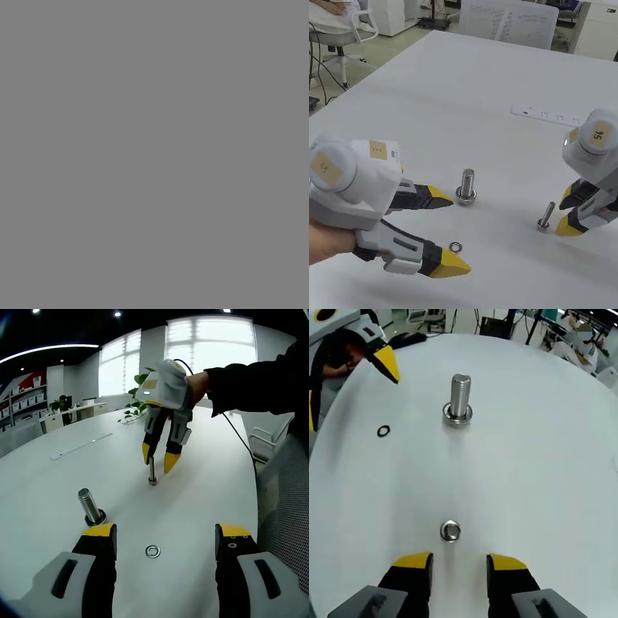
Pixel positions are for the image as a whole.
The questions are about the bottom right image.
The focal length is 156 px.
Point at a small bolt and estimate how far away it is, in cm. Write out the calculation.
Location: (450, 530)
Endpoints: (440, 530), (461, 530)
Apparent span = 461 - 440 = 21 px
Physical span ~ 2.0 cm
Distance = focal length * physical span / apparent span = 156 * 2.0 / 21 = 14.9 cm
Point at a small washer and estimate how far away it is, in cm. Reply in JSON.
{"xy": [384, 431], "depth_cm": 17.8}
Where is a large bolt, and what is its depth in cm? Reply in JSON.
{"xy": [460, 398], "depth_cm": 14.3}
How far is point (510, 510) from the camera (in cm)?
15.6
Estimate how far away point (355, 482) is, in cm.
15.8
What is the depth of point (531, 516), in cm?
15.5
